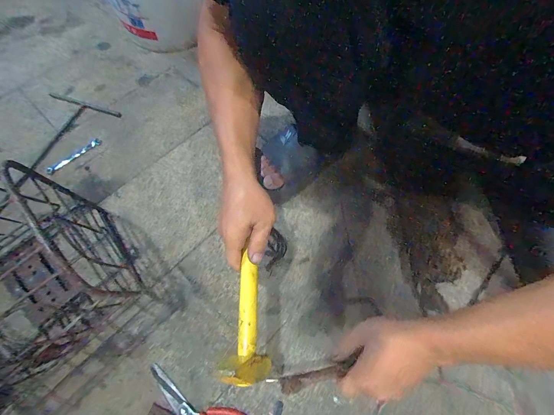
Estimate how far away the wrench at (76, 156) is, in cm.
56.7
